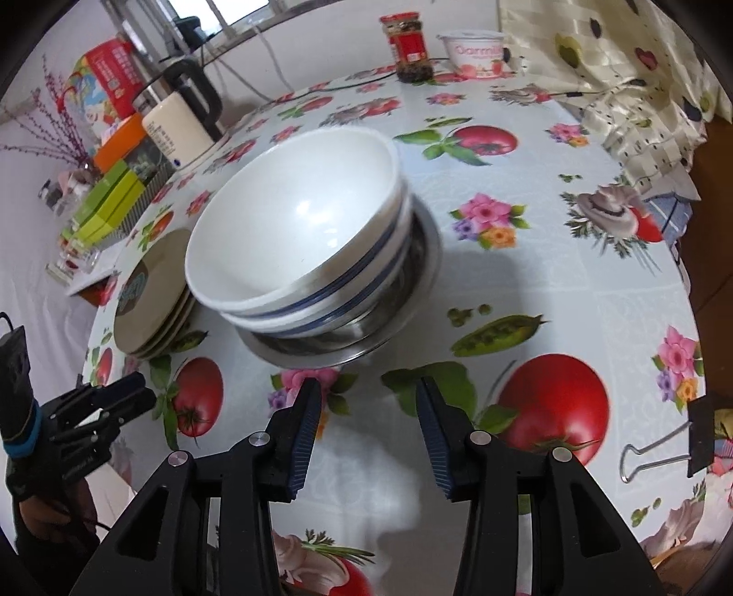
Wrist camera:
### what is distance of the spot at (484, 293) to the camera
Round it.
16 centimeters

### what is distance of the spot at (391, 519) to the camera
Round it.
11 centimeters

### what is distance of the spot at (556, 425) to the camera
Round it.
11 centimeters

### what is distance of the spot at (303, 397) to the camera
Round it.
10 centimeters

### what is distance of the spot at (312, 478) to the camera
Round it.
14 centimeters

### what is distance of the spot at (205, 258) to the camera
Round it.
12 centimeters

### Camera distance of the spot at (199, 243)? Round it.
13 centimeters

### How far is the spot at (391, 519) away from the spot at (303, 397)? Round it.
8 centimeters

